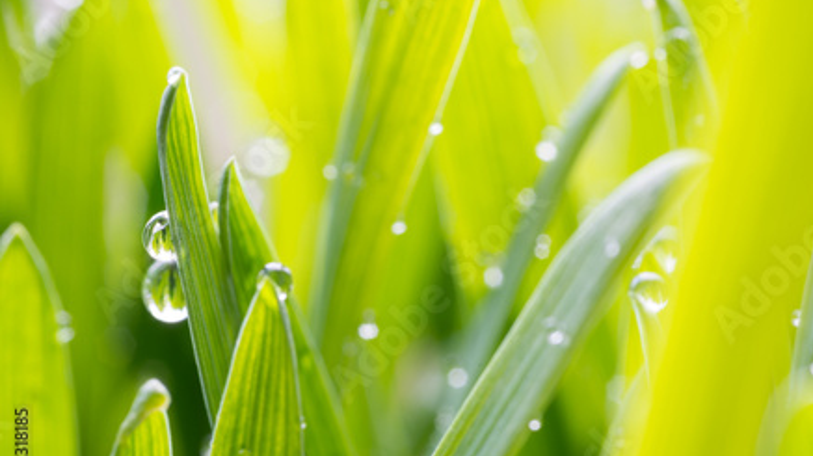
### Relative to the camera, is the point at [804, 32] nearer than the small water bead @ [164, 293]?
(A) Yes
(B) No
A

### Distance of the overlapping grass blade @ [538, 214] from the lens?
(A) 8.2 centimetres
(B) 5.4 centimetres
A

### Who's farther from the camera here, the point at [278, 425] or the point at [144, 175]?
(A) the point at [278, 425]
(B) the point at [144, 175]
B

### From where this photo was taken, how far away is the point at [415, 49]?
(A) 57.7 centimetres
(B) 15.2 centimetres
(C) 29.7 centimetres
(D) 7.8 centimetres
D

